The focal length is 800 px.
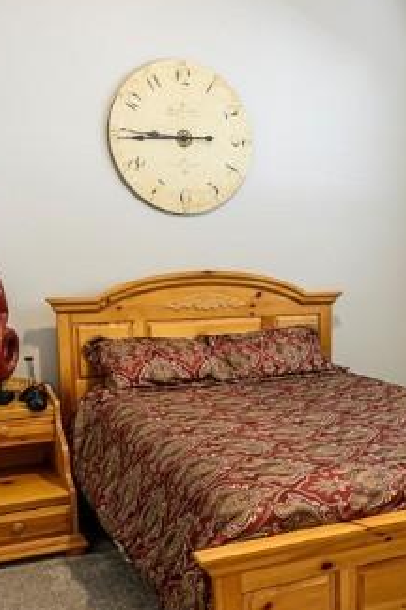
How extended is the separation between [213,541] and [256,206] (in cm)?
264

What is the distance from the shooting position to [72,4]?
4.09 m

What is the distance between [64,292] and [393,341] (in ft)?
6.63

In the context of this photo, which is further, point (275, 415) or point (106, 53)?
point (106, 53)

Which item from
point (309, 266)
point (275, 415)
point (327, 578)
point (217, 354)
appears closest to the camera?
point (327, 578)

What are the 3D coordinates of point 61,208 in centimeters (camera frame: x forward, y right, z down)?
(408, -68, -45)

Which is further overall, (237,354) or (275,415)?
(237,354)

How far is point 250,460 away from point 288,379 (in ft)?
4.84

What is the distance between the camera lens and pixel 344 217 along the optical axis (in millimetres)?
4708

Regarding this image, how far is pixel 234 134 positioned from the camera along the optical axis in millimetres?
4387

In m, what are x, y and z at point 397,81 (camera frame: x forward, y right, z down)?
(4.82, 1.14, -1.28)

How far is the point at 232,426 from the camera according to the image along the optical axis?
293 cm

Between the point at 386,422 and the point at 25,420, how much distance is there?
1.57 meters

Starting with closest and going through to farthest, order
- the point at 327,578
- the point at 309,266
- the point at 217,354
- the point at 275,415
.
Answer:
the point at 327,578 < the point at 275,415 < the point at 217,354 < the point at 309,266

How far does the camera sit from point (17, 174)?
158 inches

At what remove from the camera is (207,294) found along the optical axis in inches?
167

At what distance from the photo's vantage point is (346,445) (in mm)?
2667

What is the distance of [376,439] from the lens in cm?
272

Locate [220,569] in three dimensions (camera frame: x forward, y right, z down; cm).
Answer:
(200, 4, 68)

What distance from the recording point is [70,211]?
410cm

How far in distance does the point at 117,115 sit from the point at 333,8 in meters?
1.41

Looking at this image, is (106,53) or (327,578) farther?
(106,53)

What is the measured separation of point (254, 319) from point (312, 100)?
127 cm
